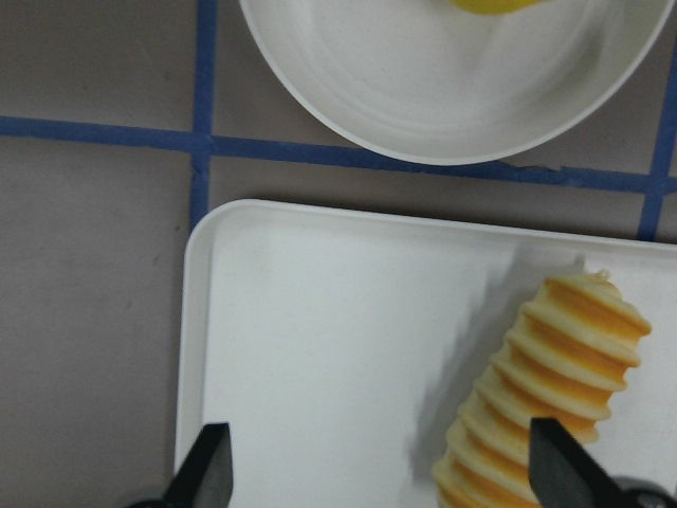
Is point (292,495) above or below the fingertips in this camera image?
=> below
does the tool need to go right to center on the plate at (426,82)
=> yes
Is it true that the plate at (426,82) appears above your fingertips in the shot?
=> yes
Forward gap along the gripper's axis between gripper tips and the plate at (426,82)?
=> roughly 10.0 centimetres
